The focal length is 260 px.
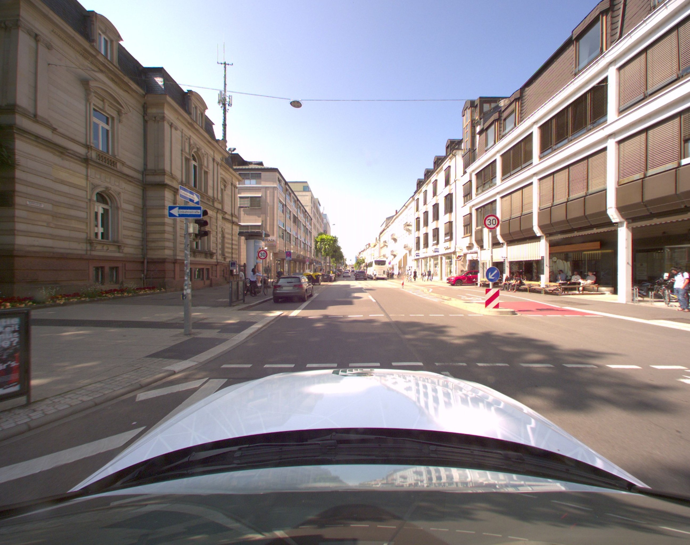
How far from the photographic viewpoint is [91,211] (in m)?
12.8

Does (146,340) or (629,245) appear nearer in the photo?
(146,340)

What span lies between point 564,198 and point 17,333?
2024 centimetres

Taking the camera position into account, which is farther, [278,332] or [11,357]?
[278,332]

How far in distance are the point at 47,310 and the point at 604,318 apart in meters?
19.1

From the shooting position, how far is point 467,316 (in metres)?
8.71

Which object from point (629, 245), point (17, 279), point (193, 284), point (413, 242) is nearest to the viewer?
point (17, 279)

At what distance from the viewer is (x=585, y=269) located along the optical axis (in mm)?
16568

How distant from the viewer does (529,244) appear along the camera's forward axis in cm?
1800

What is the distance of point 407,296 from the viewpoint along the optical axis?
1630cm

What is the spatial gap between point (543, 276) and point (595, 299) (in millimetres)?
3509

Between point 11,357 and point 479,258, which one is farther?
point 479,258

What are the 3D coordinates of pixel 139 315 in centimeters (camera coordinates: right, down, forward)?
(-703, 146, 863)

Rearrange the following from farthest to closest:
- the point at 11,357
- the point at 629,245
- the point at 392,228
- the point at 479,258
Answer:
the point at 392,228
the point at 479,258
the point at 629,245
the point at 11,357

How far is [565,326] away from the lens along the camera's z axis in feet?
23.9

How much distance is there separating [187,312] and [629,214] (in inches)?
736

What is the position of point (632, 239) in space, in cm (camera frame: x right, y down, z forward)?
(1527, -169, 1392)

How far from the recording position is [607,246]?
49.8 ft

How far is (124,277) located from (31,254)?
4667mm

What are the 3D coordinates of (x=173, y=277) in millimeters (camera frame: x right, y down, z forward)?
(-11468, 452, 16793)

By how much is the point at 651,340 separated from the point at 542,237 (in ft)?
41.6

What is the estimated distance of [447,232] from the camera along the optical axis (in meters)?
30.8

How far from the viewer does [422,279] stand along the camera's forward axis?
37.4 m
